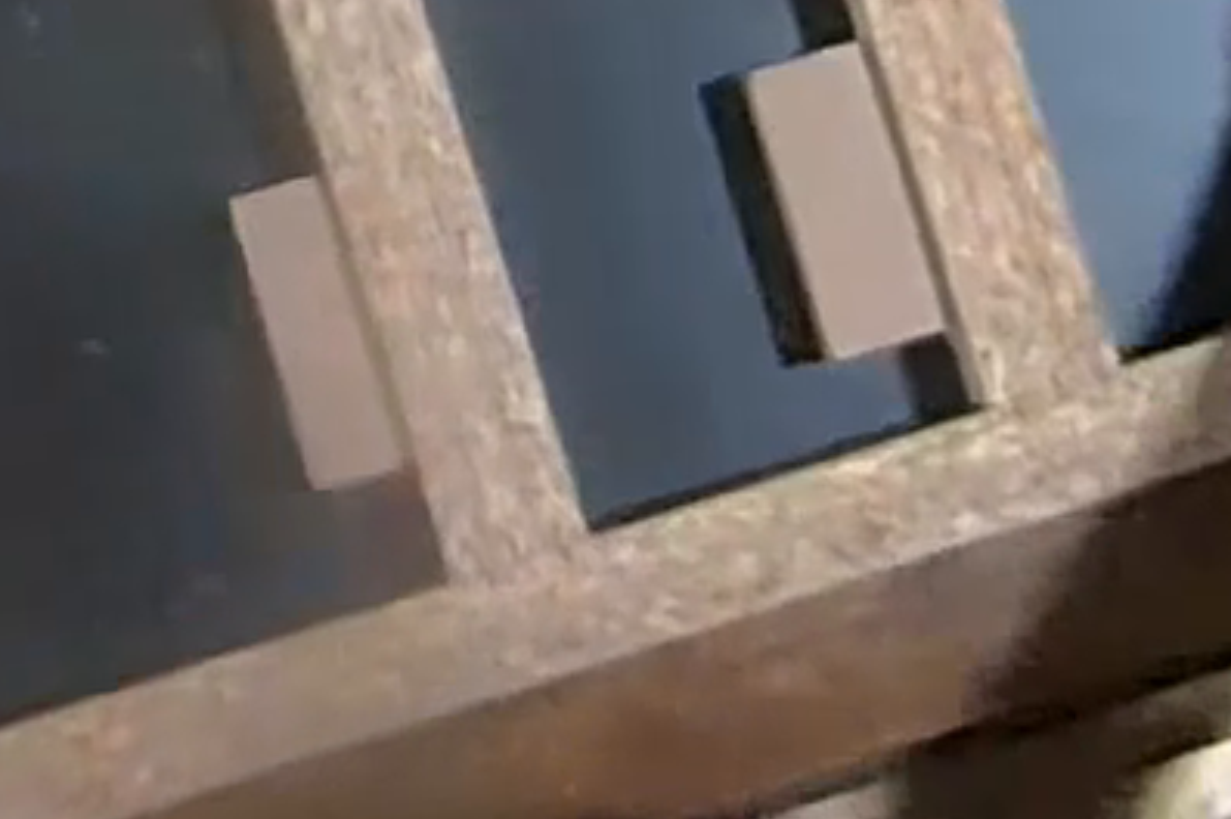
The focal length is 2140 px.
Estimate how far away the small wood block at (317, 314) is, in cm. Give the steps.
Endpoints: (273, 185), (362, 487)
Real size ≈ 8.2 cm
Size in the image = √((362 - 273)² + (487 - 185)²) = 315 px
Depth = focal length · real size / size in the image = 2140 · 8.2 / 315 = 55.7 cm
